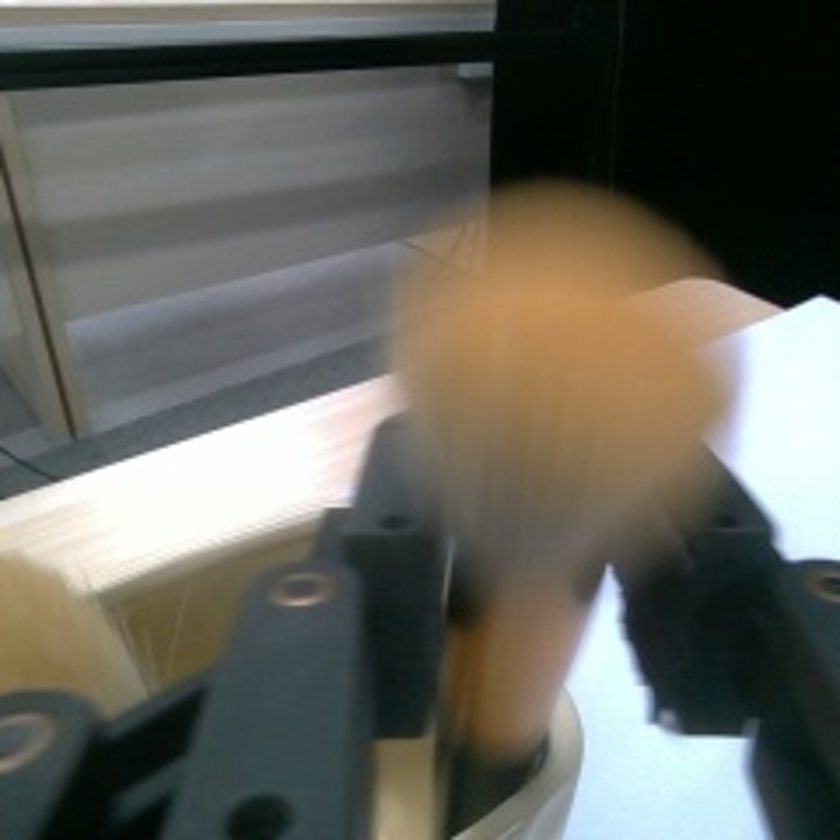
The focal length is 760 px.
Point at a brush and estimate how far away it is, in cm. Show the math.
Position in the image: (565, 397)
Edges: (444, 517), (705, 488)
Apparent size = sqrt((705 - 444)^2 + (517 - 488)^2) = 263 px
True size: about 2.9 cm
Distance = focal length * true size / apparent size = 760 * 2.9 / 263 = 8.4 cm
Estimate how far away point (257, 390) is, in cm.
164.2
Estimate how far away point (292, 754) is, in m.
0.051
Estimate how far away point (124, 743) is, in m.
0.062
